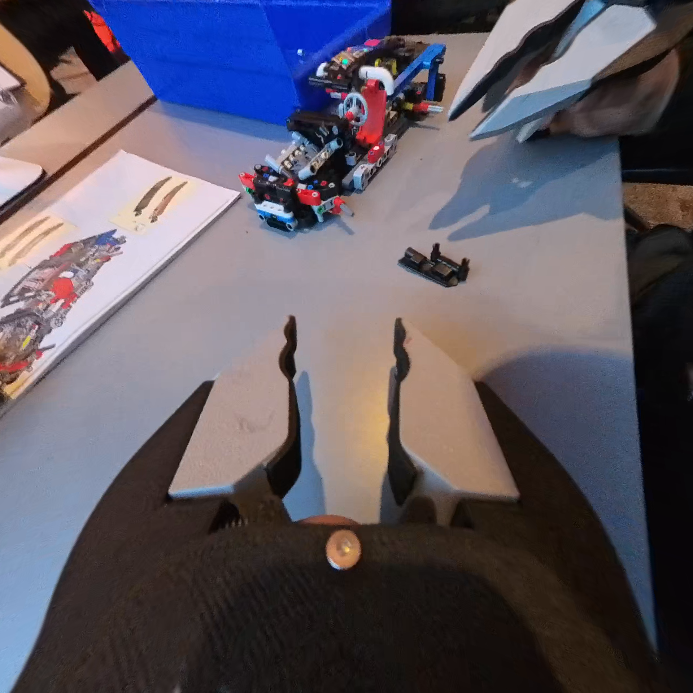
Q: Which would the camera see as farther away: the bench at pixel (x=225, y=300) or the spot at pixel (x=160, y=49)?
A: the spot at pixel (x=160, y=49)
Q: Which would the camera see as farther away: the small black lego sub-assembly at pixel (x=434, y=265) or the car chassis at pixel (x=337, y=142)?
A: the car chassis
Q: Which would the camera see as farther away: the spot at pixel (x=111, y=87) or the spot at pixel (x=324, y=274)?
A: the spot at pixel (x=111, y=87)
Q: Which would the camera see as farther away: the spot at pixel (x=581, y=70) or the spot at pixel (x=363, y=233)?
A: the spot at pixel (x=363, y=233)
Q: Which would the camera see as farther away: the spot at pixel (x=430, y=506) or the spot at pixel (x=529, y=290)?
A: the spot at pixel (x=529, y=290)
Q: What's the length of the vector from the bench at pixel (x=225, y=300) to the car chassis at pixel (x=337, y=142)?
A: approximately 6.4 inches
